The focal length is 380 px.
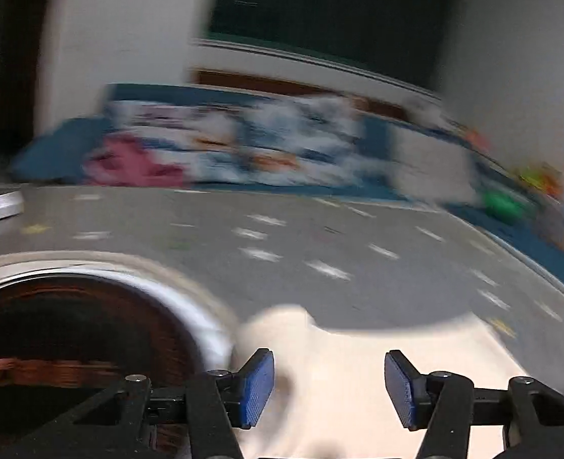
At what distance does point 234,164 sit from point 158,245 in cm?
136.0

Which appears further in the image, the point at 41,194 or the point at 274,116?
the point at 274,116

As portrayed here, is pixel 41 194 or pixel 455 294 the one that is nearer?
pixel 455 294

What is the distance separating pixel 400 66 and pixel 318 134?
152.5 centimetres

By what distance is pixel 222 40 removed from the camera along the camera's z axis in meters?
2.19

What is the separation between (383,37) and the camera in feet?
8.73

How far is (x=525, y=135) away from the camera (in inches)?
82.77

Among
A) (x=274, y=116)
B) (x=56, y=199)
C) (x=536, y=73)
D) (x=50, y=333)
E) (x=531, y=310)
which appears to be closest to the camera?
(x=50, y=333)

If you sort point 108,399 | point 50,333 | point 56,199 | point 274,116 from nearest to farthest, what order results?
1. point 108,399
2. point 50,333
3. point 56,199
4. point 274,116

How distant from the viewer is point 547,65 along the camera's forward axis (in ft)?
6.19

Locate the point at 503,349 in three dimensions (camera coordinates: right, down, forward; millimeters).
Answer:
(180, 96, 257)

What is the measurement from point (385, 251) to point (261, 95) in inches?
60.32

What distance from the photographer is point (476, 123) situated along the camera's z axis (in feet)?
8.38

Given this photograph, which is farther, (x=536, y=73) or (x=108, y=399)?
(x=536, y=73)

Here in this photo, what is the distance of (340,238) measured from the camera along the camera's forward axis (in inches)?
17.27

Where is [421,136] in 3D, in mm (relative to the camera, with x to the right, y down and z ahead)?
(810, -563, 2068)

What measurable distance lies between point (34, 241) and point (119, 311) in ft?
0.49

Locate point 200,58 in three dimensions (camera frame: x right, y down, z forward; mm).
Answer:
(-529, -1071, 2145)

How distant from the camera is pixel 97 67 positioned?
5.285ft

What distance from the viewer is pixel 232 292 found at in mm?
301

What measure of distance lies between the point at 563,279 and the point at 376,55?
2.23 metres

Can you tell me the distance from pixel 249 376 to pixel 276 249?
28.1 centimetres

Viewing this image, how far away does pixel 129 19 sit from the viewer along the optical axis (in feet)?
5.11
